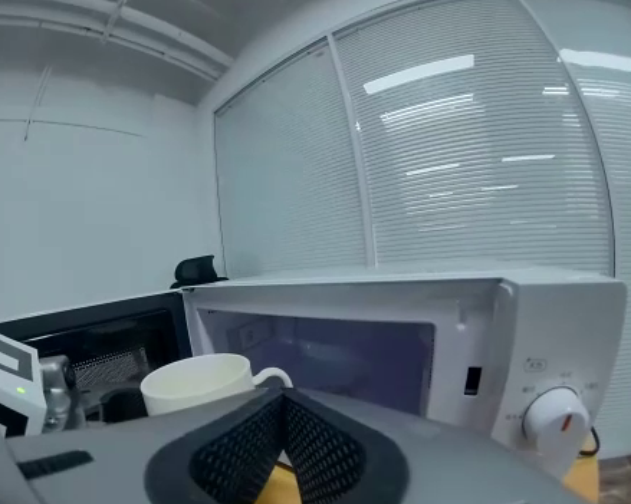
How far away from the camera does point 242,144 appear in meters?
1.480

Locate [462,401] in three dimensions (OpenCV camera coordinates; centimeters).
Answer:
(11.8, 10.8, 13.0)

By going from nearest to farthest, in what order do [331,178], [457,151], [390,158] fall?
[457,151], [390,158], [331,178]

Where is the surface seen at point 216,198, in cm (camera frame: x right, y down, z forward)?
(-76.8, -44.1, 160.7)

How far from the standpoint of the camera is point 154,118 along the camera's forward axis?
1424 mm

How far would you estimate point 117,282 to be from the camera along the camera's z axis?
1063mm

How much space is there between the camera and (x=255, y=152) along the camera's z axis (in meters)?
1.416

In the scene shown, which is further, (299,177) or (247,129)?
(247,129)

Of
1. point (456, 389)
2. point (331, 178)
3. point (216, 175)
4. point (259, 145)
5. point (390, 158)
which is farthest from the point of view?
point (216, 175)

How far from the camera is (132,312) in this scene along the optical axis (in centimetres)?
19.5

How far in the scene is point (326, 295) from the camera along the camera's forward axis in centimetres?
18.0

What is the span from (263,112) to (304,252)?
3.328 ft

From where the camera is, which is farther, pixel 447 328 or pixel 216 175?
pixel 216 175

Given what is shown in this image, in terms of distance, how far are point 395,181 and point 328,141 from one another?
0.430 meters

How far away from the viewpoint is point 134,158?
4.152 feet

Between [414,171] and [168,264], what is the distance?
1.644 meters

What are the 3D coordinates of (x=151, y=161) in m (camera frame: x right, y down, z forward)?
(-1.233, -0.760, 1.380)

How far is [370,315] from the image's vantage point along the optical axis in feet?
0.540

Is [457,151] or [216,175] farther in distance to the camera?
[216,175]

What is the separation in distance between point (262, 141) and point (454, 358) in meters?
1.555

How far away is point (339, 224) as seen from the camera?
1.118 meters

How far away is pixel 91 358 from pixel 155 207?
1611 millimetres

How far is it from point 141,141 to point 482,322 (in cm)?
209.4
